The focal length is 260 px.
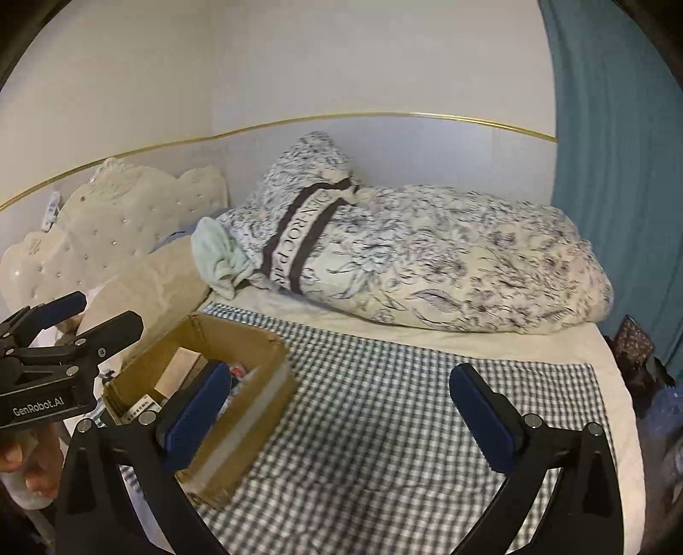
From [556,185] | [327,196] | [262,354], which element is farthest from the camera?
[556,185]

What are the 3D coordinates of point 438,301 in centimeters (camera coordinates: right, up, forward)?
(22.5, -3.4, 58.2)

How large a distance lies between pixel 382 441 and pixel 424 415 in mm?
91

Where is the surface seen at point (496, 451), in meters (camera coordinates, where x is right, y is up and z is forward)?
(0.053, -0.056, 0.065)

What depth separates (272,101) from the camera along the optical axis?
49.04 inches

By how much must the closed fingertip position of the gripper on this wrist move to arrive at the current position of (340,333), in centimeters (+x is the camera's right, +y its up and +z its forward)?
(-0.4, -7.5, 49.4)

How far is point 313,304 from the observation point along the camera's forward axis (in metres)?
0.757

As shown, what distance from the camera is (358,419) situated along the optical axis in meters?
0.423

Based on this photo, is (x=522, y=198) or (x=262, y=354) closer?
(x=262, y=354)

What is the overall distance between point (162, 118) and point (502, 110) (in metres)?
1.873

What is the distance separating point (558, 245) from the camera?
586 millimetres

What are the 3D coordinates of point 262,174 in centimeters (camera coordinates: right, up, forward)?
(-49.5, 70.4, 149.7)

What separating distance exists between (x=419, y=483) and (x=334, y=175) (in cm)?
90.7

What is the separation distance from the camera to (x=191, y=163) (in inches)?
54.77

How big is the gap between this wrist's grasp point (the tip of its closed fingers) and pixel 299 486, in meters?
0.318

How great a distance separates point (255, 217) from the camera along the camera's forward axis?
773 millimetres

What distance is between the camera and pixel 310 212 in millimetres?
681

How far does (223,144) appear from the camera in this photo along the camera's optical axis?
1.497m

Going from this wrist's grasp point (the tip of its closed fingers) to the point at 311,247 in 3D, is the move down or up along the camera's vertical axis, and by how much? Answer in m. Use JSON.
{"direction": "up", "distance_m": 0.134}

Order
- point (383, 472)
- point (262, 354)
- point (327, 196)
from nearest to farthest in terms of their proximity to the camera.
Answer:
point (383, 472)
point (262, 354)
point (327, 196)

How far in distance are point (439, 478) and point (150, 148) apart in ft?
6.101

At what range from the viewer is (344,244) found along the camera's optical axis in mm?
644

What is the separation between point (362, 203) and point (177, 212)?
1.128 m

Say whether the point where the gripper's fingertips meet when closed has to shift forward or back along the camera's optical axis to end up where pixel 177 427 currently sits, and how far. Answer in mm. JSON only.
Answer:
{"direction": "back", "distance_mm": 65}

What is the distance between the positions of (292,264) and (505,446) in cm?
63.3

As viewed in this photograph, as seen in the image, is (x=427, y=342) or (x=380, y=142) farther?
(x=380, y=142)

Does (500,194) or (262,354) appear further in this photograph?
(500,194)
